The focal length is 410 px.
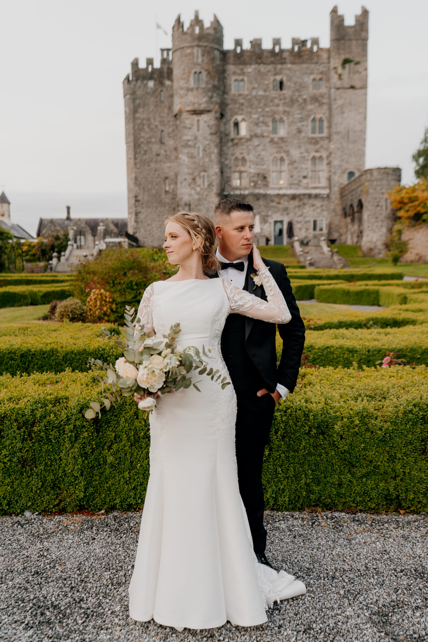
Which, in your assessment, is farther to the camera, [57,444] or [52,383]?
[52,383]

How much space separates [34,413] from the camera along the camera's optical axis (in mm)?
3484

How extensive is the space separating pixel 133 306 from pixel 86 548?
716 cm

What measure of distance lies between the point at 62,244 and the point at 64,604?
161ft

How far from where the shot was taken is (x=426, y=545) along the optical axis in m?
3.10

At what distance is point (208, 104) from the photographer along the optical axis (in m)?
33.6

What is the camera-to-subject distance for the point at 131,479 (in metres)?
3.57

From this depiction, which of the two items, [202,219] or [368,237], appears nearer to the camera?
[202,219]

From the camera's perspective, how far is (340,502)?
140 inches

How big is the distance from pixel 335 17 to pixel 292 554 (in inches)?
1624

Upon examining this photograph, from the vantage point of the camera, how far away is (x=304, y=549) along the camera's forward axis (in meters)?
3.05

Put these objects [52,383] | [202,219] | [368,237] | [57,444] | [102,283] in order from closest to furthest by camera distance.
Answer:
[202,219] → [57,444] → [52,383] → [102,283] → [368,237]

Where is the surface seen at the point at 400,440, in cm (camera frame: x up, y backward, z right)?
(-101, -348, 156)

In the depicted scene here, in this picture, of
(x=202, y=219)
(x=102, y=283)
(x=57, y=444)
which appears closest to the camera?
(x=202, y=219)

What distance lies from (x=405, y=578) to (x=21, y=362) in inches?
189

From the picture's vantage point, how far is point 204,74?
3325 centimetres

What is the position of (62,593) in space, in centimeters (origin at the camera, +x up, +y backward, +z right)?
(-172, -261, -96)

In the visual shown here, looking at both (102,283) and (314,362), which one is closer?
(314,362)

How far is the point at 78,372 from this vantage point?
439 cm

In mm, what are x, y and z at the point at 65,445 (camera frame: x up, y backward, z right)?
(-1053, -3504, -1262)

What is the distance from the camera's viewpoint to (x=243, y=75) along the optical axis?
3509 cm

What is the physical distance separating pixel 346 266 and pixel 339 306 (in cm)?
1512

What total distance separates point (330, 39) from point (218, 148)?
12849mm
